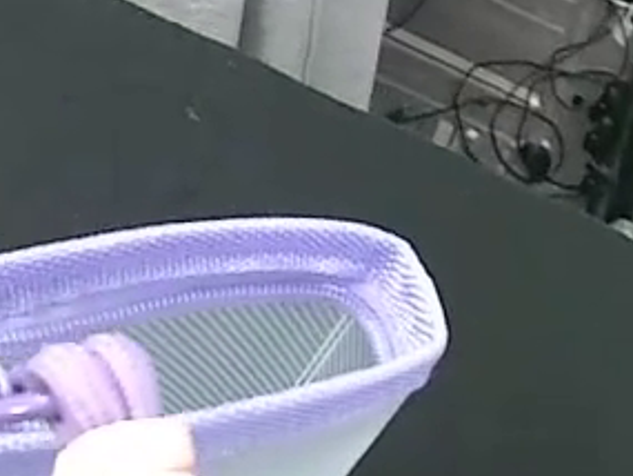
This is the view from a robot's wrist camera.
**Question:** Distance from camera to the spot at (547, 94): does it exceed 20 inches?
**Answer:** Yes

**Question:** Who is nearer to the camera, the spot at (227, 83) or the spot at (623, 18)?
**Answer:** The spot at (227, 83)

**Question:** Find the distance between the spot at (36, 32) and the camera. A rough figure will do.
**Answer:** 16 inches

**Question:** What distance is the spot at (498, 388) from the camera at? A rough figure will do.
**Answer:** 15 inches

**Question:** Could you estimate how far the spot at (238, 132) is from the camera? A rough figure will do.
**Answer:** 16 inches

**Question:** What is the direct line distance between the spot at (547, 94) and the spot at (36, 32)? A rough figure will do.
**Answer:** 44 inches

